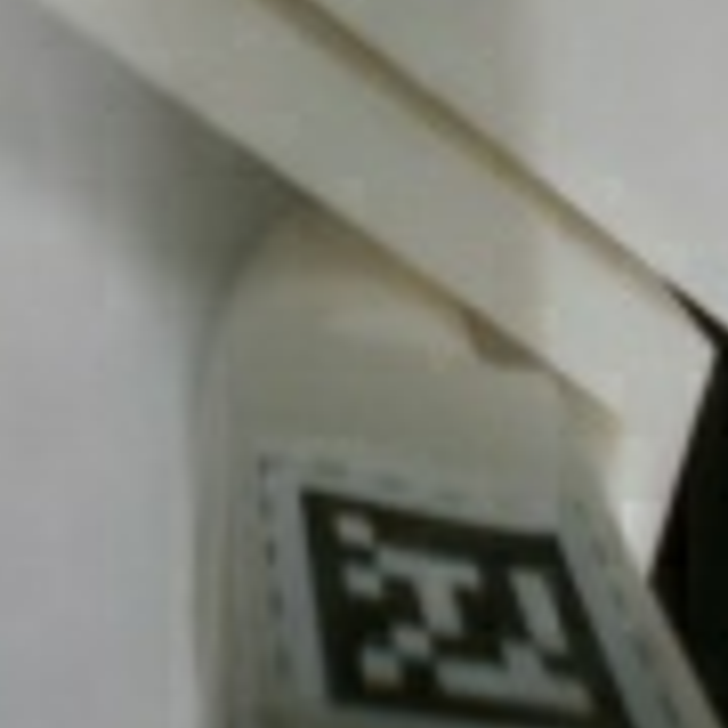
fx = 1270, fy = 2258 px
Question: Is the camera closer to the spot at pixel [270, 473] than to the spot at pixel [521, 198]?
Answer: Yep

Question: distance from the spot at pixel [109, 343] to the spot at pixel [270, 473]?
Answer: About 2.0 inches

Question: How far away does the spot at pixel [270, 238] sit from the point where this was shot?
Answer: About 5.3 inches

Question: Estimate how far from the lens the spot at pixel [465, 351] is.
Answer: About 4.8 inches

